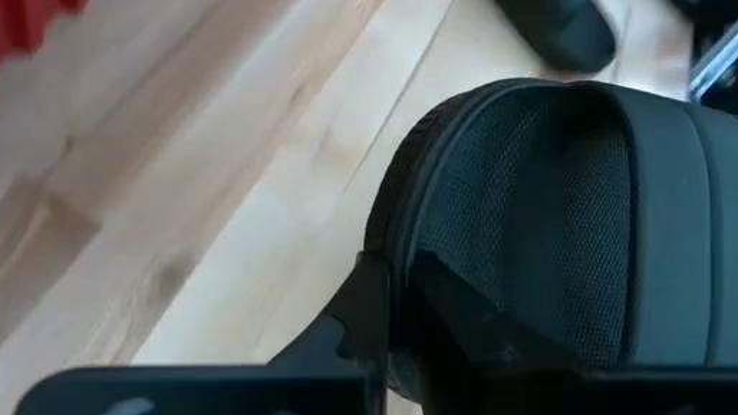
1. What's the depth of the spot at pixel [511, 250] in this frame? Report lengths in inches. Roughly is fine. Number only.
5
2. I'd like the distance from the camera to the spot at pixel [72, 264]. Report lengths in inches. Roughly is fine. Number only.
8
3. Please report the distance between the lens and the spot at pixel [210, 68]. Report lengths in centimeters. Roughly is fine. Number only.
25
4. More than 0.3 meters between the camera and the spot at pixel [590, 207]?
no
